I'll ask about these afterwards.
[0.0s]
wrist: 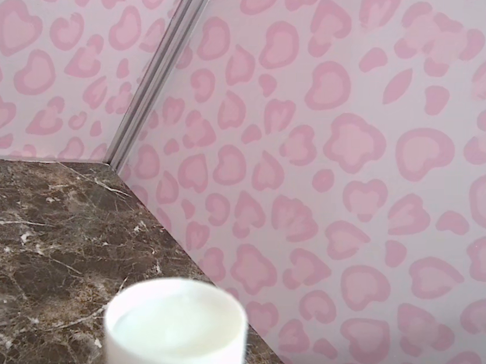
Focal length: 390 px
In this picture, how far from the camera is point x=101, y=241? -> 57 cm
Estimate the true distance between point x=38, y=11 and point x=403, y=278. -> 65 cm
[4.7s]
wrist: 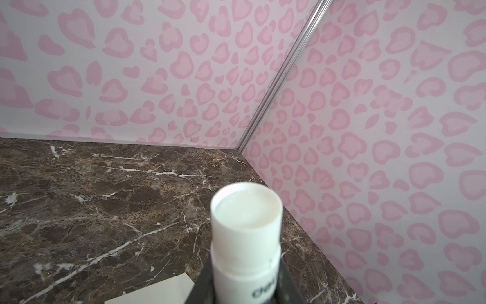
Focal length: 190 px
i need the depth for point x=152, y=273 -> 33 cm
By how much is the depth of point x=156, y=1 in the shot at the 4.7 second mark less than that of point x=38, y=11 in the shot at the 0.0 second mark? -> 11 cm
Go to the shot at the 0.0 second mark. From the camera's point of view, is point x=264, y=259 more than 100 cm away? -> nope
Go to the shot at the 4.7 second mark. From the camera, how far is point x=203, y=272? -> 8 cm
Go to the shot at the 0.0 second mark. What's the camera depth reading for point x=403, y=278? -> 63 cm
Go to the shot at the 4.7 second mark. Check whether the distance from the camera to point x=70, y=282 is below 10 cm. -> nope
